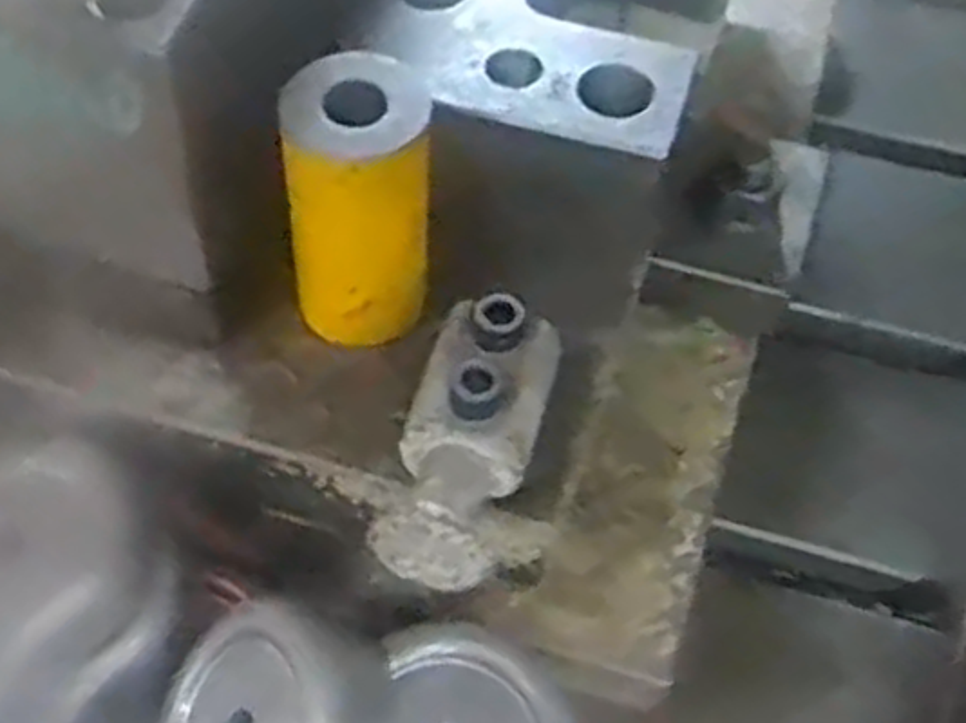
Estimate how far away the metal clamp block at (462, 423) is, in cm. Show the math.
Edge pixels: (524, 303), (428, 590)
Actual size ~ 10.4 cm
Size in the image = sqrt((524 - 428)**2 + (590 - 303)**2) = 303 px
Focal length ~ 1250 px
Depth = focal length * actual size / size in the image = 1250 * 10.4 / 303 = 42.9 cm
